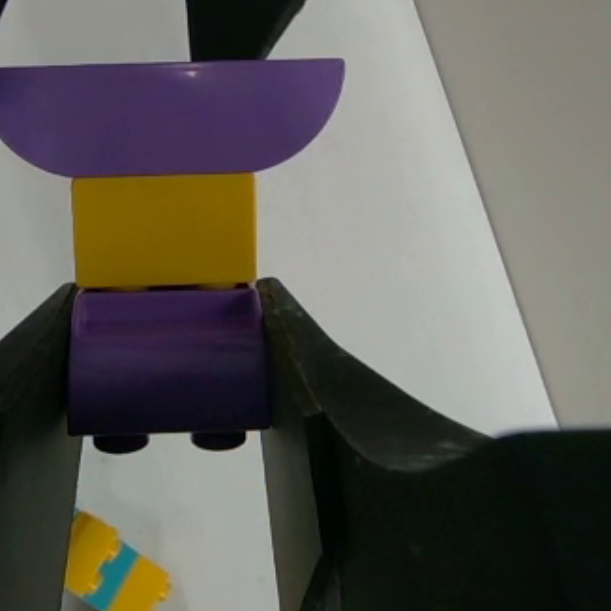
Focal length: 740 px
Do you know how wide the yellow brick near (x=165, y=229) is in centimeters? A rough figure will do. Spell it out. Two centimetres.
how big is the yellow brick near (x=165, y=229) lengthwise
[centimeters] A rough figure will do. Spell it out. Three centimetres.
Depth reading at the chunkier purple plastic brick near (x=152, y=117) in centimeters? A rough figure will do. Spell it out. Thirteen centimetres.
